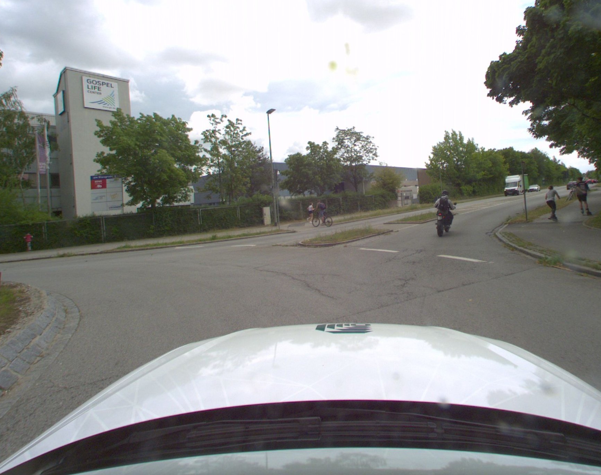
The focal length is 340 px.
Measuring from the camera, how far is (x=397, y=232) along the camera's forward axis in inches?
581

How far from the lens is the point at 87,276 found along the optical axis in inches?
401

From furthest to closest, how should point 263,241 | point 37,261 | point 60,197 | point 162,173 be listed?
point 60,197, point 162,173, point 37,261, point 263,241

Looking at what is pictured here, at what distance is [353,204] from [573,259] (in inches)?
1119

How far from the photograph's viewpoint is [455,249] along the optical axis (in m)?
9.25

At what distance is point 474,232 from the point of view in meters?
12.9

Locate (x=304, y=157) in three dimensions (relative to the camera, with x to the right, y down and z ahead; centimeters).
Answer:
(49, -756, 3149)

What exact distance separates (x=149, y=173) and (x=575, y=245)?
22405 mm

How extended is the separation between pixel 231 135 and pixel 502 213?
2208 centimetres

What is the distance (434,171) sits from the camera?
5496 cm

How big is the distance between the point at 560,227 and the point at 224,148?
25.7m

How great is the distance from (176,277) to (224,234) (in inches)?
532

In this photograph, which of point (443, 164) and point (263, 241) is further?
point (443, 164)

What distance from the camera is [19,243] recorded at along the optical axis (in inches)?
877

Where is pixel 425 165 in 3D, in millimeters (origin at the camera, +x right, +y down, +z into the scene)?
(20898, -11783, 52739)

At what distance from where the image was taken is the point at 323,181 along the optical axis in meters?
32.7

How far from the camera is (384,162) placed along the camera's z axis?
133 feet

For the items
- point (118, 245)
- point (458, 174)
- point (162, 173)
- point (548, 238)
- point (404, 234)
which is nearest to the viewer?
point (548, 238)

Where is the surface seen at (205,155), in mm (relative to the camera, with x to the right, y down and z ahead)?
(-6886, -6051, 25213)

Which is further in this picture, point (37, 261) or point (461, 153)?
point (461, 153)

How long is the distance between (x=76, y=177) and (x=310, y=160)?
2416cm

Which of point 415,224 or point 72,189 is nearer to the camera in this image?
point 415,224

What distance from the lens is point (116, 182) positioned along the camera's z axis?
2383 cm
